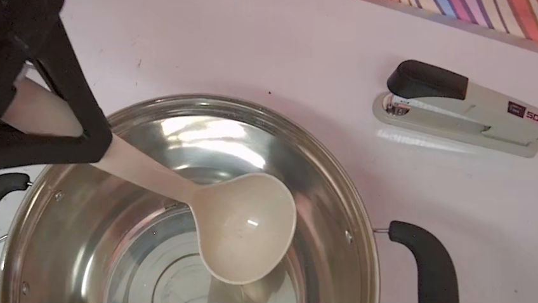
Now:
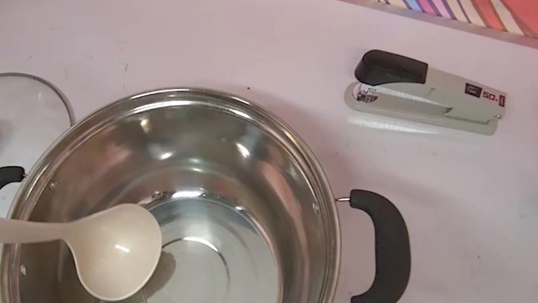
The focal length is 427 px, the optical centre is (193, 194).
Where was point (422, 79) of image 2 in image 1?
[461, 95]
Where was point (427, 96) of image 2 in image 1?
[464, 113]
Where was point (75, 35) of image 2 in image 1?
[85, 26]
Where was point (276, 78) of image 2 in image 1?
[299, 83]
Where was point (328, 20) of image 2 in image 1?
[356, 23]
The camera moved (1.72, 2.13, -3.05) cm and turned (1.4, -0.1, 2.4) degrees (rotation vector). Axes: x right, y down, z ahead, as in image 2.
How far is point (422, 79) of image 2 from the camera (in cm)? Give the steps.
Same point in image 1: (461, 95)
Lens distortion: small, but non-square pixels can throw off triangulation
Depth ≈ 43.3 cm
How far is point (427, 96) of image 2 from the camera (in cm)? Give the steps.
Same point in image 1: (464, 113)
Lens distortion: small, but non-square pixels can throw off triangulation
Depth ≈ 44.4 cm
